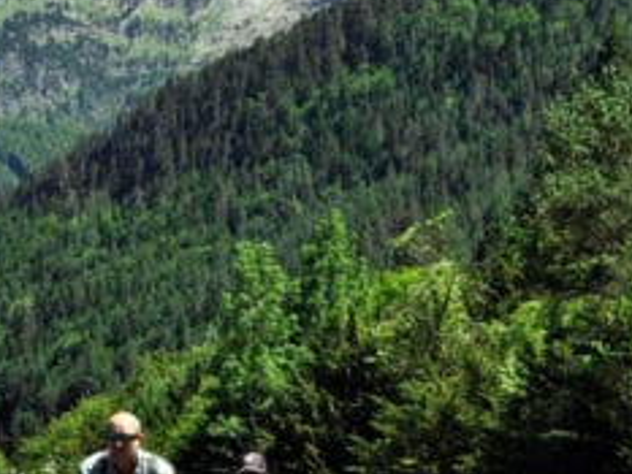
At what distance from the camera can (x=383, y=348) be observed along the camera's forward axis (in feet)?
260

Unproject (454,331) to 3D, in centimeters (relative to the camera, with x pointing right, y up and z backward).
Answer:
(536, -368, -7349)

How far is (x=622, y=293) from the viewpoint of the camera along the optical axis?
58.6 meters

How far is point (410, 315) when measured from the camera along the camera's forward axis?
7872 cm

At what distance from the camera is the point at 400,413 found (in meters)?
68.4

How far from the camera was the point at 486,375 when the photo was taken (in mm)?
64486

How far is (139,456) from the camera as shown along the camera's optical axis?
21.1m

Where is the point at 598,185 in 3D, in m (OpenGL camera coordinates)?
(10.92, 2.00, -73.18)

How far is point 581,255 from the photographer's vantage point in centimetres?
7389

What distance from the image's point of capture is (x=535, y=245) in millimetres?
77493

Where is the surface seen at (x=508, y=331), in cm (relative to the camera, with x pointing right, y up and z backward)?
(682, -336, -6703)

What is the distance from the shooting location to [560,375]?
5717 cm
